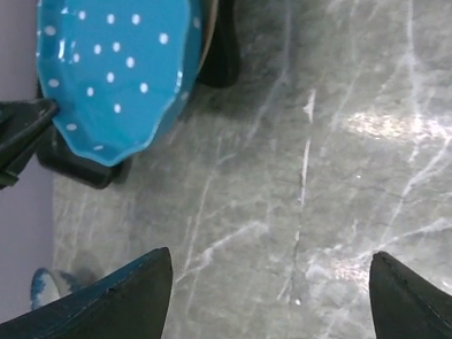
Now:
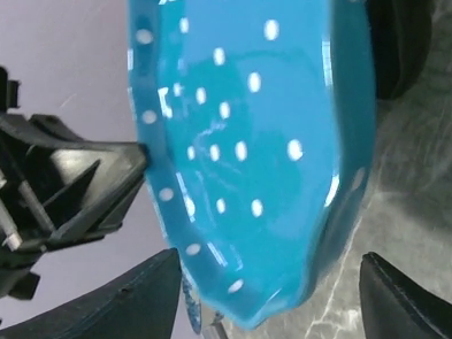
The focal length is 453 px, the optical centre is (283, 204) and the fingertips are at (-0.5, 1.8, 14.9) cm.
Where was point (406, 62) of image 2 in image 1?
[231, 68]
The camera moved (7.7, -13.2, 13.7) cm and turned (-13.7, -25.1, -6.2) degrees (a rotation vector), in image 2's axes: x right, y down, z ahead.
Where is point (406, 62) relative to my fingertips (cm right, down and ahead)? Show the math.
Match in image 1: (231, 68)
Lens distortion: small
Corrected for the turn = (231, 68) rotated by (13.7, 25.1, 6.2) degrees = (467, -70)
Disparity in y = -70 - 62 = -132 px
Pixels from centre = -70 - 204 = -274 px
Depth = (focal length * move down - pixels from centre * move ahead) / disparity = (453 * (-13.2) - (-274) * 13.7) / (-132) = (-5979.6 - (-3753.8)) / (-132) = -2225.8 / (-132) = 16.9 cm
Right of the camera = (x - centre x) * depth / focal length = (406 - 283) * 16.9 / 453 = 4.6 cm
Down from the camera = (y - centre y) * depth / focal length = (62 - 204) * 16.9 / 453 = -5.3 cm
From the fingertips = (right, down, depth) - fingertips = (4.6, -5.3, 16.9) - (-0.5, 1.8, 14.9) = (5.1, -7.1, 2.0) cm
Between the fingers? no
